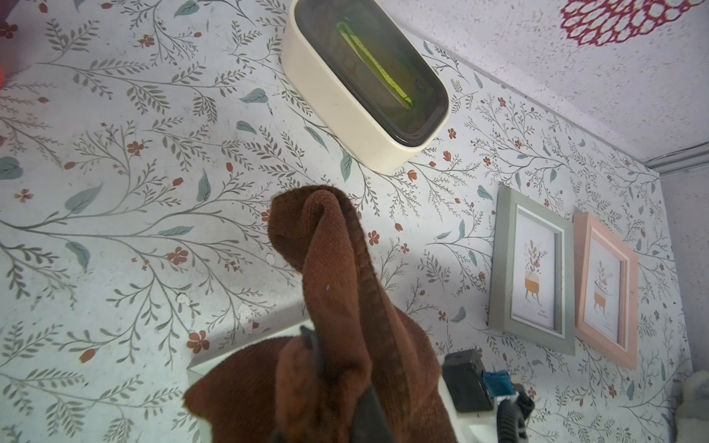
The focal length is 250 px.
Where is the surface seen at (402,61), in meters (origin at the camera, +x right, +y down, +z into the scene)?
(0.074, -0.170, 0.285)

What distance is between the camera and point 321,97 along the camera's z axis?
0.273 m

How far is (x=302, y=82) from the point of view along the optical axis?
10.90 inches

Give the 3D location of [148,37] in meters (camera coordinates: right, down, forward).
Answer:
(-0.195, -0.176, 0.255)

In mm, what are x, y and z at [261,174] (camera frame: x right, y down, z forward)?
(-81, -44, 262)

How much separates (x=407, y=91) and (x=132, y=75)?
28.1cm

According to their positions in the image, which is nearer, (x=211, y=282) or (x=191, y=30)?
(x=211, y=282)

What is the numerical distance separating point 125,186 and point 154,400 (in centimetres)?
17.0

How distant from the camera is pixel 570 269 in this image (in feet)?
1.247

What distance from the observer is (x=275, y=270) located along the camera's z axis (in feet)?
0.808

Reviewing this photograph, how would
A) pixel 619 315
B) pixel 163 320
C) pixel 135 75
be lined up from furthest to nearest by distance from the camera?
pixel 619 315 > pixel 135 75 > pixel 163 320

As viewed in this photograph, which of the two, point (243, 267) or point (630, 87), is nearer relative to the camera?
point (243, 267)

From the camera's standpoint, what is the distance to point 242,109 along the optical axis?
27.1 cm

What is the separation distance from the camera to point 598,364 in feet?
1.264

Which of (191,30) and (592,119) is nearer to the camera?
(191,30)

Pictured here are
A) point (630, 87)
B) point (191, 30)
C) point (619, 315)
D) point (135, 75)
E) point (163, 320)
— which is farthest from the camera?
point (630, 87)

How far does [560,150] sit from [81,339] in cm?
71.0

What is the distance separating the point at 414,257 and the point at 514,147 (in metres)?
0.287

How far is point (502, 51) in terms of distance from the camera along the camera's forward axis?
0.449m

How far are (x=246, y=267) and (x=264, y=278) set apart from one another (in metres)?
0.019

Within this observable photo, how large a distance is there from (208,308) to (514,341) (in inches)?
15.22

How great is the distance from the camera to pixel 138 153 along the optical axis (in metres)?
0.230

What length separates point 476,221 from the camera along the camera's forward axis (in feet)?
1.181
